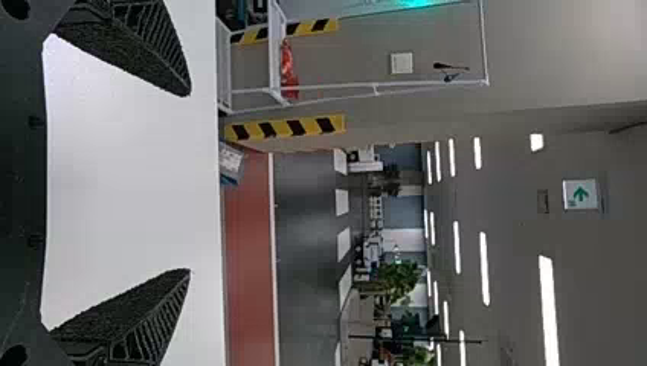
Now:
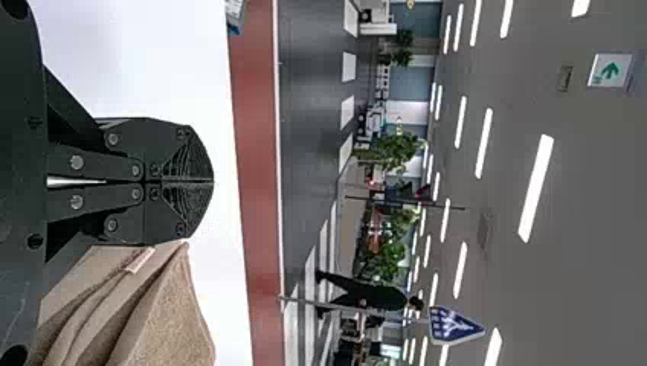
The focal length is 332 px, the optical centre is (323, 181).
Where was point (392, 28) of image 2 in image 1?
[379, 165]
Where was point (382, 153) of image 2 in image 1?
[383, 283]
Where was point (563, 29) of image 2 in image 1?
[528, 161]
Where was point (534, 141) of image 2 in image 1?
[533, 262]
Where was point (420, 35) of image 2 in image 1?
[405, 169]
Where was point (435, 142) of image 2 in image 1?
[436, 268]
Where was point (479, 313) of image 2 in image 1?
out of view
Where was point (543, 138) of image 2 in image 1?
[541, 259]
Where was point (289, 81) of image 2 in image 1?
[284, 221]
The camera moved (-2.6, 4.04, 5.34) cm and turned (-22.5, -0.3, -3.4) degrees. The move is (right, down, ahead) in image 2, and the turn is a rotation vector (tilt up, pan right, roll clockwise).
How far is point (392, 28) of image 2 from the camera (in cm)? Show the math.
Match in image 1: (379, 165)
Lens distortion: small
Corrected for the turn = (379, 165) rotated by (22.5, 0.3, 3.4) degrees = (392, 28)
Disparity in x = 392 - 392 = 0 px, too small to triangulate
Estimated depth ~ 802.2 cm
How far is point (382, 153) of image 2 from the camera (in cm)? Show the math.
Match in image 1: (383, 283)
Lens distortion: small
Corrected for the turn = (383, 283) rotated by (22.5, 0.3, 3.4) degrees = (380, 153)
Disparity in x = 380 - 382 = -2 px, too small to triangulate
Estimated depth ~ 890.0 cm
